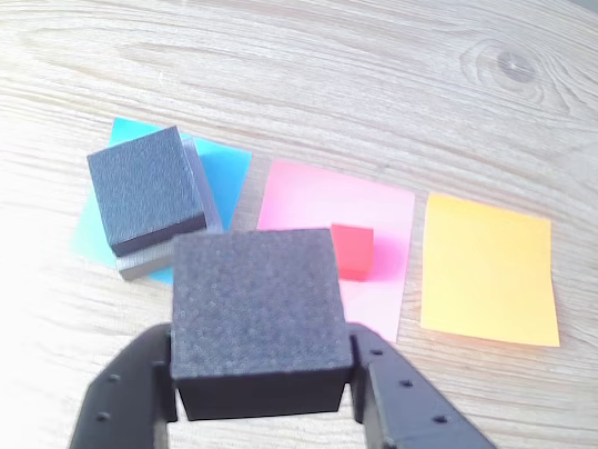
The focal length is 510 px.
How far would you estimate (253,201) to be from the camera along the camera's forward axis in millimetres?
376

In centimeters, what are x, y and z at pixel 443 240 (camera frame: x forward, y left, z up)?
(37.9, -11.1, -1.3)

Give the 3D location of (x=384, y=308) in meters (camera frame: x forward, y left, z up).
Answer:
(0.351, -0.061, -0.060)

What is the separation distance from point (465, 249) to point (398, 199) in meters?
0.066

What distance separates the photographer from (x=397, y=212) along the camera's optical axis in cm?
38.4

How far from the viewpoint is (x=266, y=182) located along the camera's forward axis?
0.385 m

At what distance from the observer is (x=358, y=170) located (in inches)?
15.60

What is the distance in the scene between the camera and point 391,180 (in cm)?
39.5

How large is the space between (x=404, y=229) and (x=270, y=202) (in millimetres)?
103

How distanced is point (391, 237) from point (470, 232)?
68 mm

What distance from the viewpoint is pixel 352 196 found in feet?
1.268

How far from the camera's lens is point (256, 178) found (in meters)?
0.385

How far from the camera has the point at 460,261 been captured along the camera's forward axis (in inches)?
14.65

